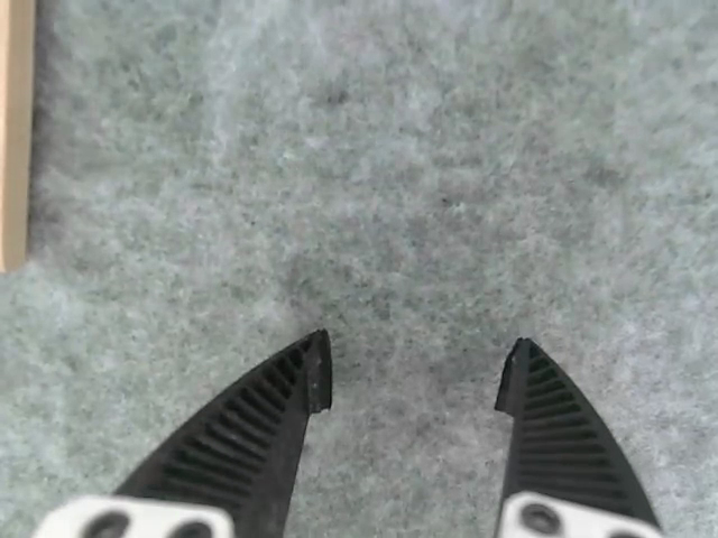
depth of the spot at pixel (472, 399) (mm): 129
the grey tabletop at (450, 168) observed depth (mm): 117
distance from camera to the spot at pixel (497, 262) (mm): 122
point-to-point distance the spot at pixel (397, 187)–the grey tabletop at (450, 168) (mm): 13
